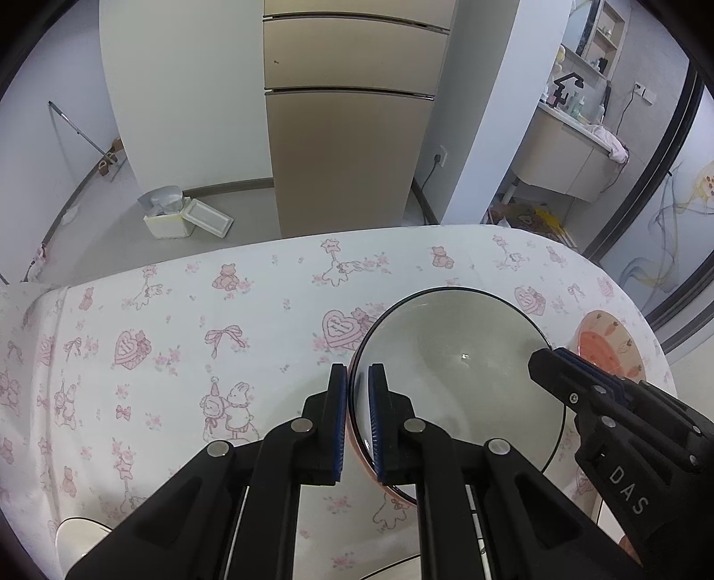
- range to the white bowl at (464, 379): 15 centimetres
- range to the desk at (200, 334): 19 centimetres
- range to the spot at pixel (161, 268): 22 centimetres
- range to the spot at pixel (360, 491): 15 centimetres
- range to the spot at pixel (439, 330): 14 centimetres
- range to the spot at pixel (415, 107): 69 centimetres
